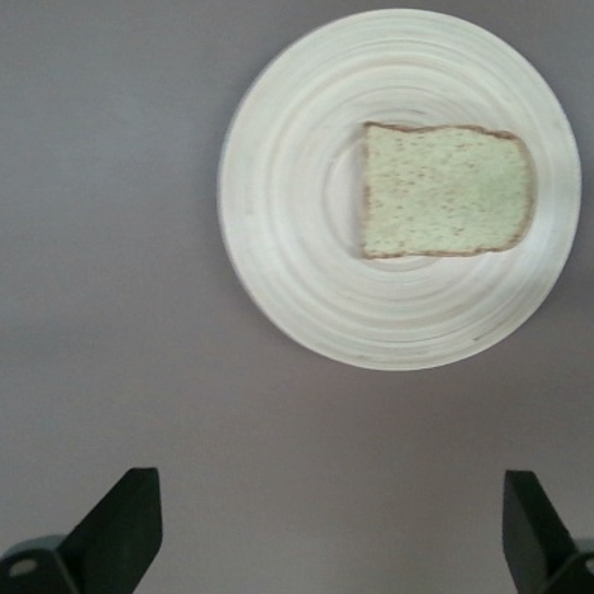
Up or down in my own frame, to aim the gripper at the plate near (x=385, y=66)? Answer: up
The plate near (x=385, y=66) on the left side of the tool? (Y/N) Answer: N
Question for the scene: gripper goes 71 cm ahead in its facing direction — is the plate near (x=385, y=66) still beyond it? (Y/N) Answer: N
